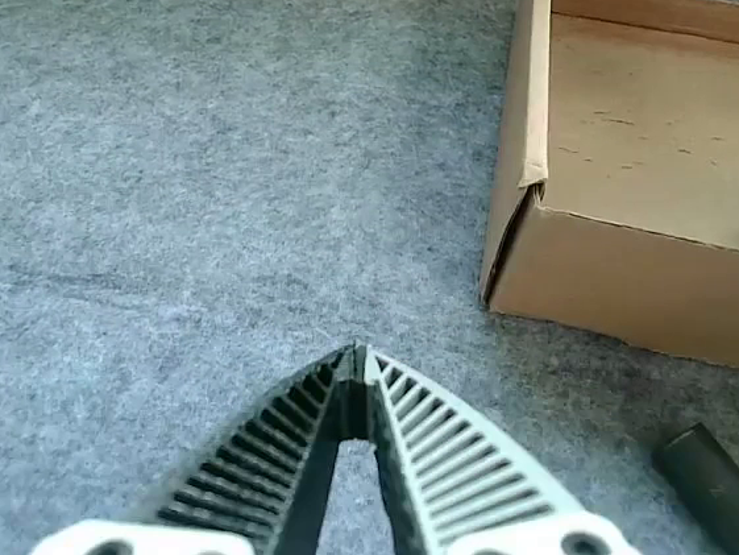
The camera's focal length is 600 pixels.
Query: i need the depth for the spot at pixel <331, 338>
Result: The depth is 7.4 in.
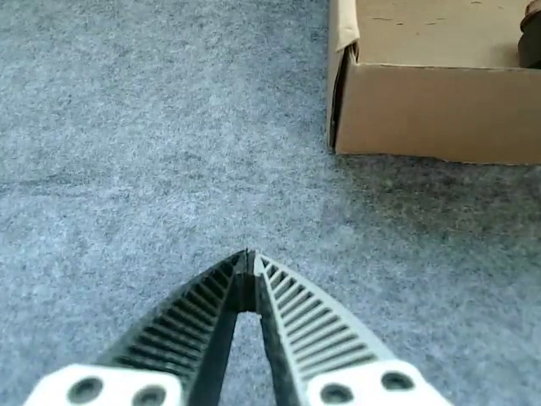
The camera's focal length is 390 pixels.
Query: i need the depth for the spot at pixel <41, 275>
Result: The depth is 6.2 in.
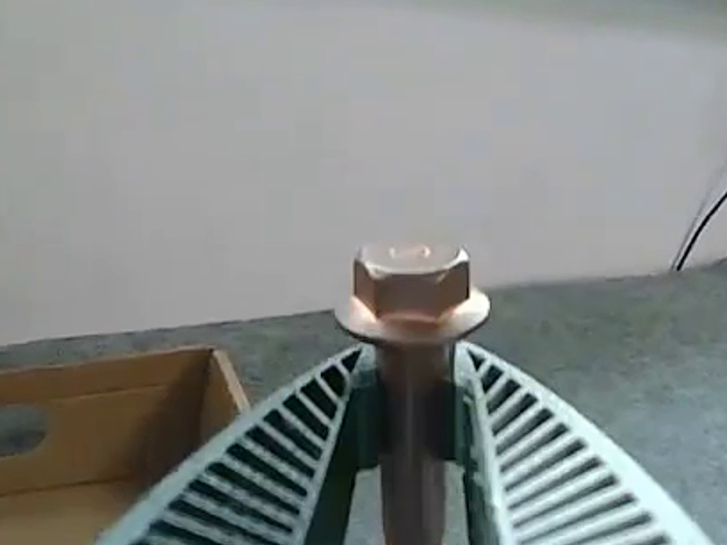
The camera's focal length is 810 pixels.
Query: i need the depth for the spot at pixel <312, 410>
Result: The depth is 4.3 in.
